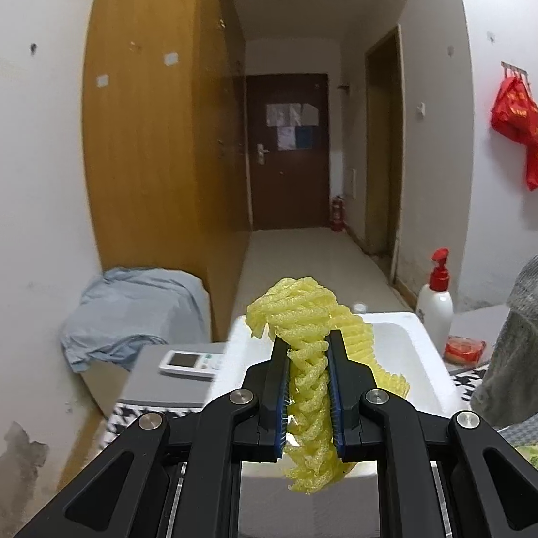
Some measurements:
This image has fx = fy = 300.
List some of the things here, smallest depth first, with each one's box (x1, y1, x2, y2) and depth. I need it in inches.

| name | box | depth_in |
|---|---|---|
| white pump bottle | [416, 248, 454, 356] | 14.0 |
| red plastic packet | [444, 336, 487, 366] | 16.8 |
| white remote control | [159, 350, 223, 379] | 16.9 |
| light blue cloth | [60, 268, 211, 373] | 40.5 |
| red fire extinguisher | [331, 196, 345, 232] | 148.0 |

